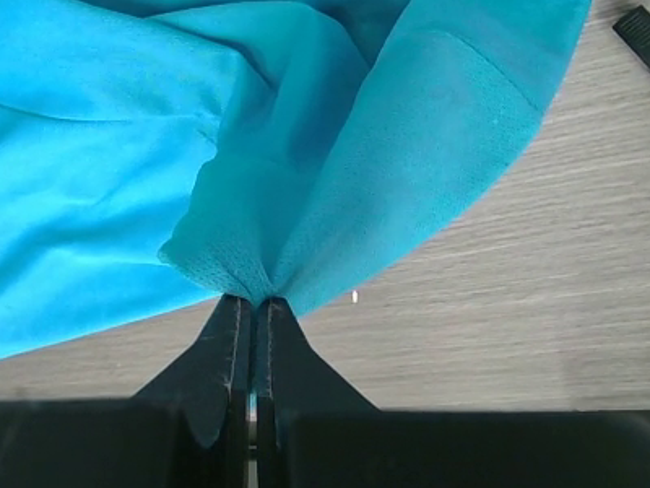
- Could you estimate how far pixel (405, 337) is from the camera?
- approx. 0.386 meters
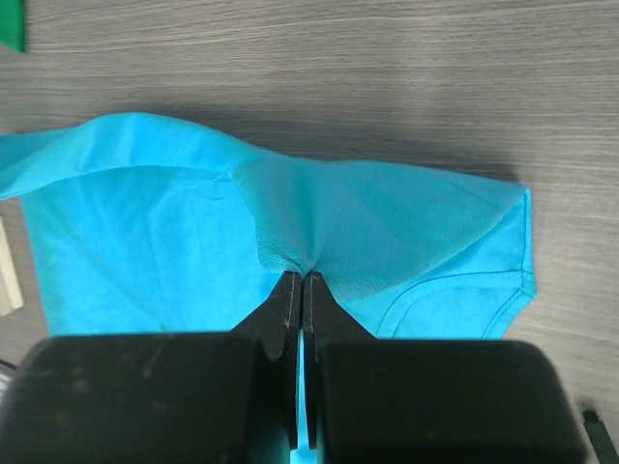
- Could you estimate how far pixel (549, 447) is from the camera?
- approx. 0.030 meters
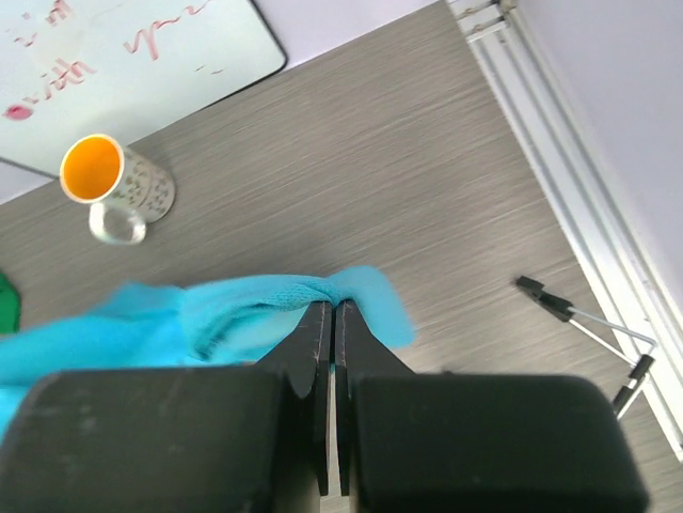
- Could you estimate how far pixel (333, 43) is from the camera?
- approx. 0.601 meters
